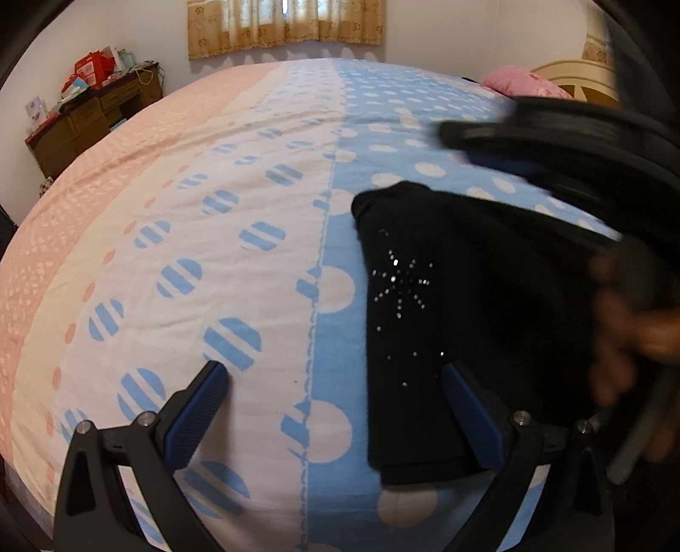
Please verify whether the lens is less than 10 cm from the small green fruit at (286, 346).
can't see any small green fruit

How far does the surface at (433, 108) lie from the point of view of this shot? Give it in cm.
37.3 cm

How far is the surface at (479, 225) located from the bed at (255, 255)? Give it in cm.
13.9 cm

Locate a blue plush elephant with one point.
blue plush elephant not visible

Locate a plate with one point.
not in view

